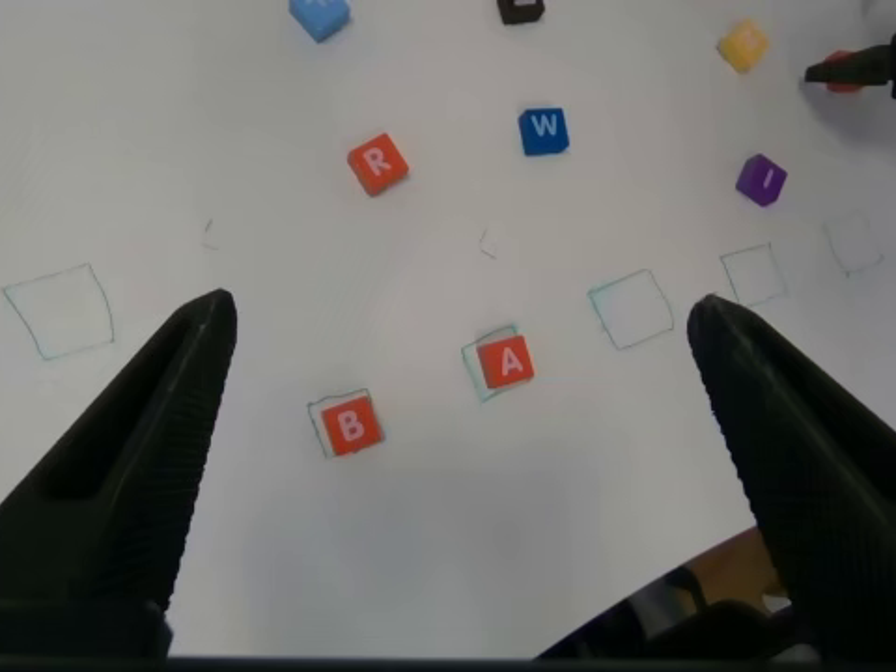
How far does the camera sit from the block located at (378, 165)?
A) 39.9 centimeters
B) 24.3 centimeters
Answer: A
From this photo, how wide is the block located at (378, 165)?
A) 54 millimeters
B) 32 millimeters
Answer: B
